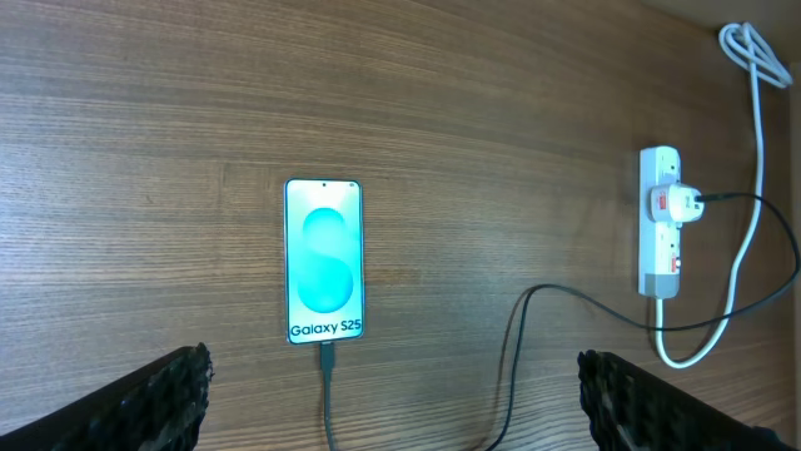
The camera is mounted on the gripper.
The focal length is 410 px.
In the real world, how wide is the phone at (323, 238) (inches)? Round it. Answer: 3 in
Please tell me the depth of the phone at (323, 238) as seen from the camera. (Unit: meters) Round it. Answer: 0.37 m
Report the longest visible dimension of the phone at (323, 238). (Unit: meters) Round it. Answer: 0.14 m
